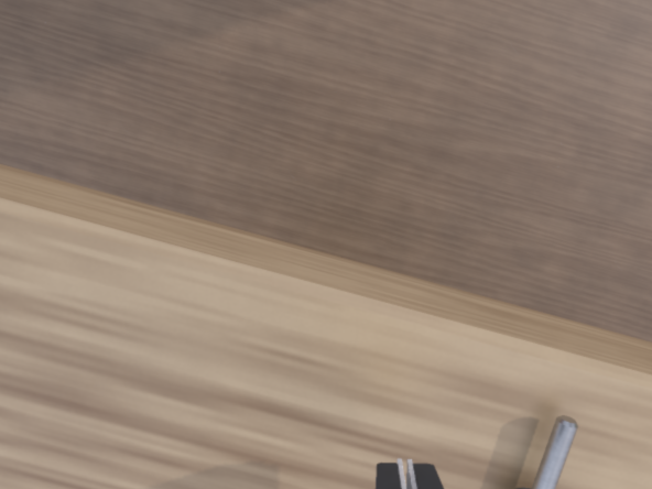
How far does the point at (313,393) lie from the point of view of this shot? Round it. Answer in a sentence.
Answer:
The z-distance from the camera to the point at (313,393) is 5 in.
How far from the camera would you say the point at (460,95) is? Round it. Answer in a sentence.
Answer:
The point at (460,95) has a depth from the camera of 32 in.
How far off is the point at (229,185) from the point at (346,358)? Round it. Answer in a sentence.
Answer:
From the point at (346,358) to the point at (229,185) it is 29 in.
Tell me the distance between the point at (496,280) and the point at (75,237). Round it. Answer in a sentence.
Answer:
Between the point at (496,280) and the point at (75,237), the distance is 31 in.
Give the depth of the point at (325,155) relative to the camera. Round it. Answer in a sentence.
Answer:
The image puts the point at (325,155) at a depth of 32 in.
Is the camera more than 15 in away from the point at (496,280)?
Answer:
yes
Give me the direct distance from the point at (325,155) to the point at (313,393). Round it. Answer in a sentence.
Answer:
The 3D distance between the point at (325,155) and the point at (313,393) comes to 28 in.
